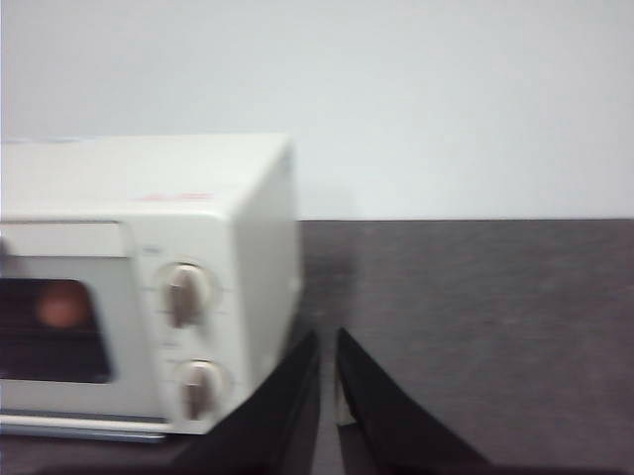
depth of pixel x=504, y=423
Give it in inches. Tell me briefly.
Pixel x=504, y=423 sits 14.4 inches from the camera.
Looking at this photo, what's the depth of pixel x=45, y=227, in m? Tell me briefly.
Pixel x=45, y=227 lies at roughly 0.271 metres from the camera.
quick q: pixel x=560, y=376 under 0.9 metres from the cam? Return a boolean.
true
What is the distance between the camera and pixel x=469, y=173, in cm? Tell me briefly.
In camera coordinates, pixel x=469, y=173 has a depth of 71.2 centimetres.
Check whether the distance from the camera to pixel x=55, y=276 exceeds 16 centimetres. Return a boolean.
true
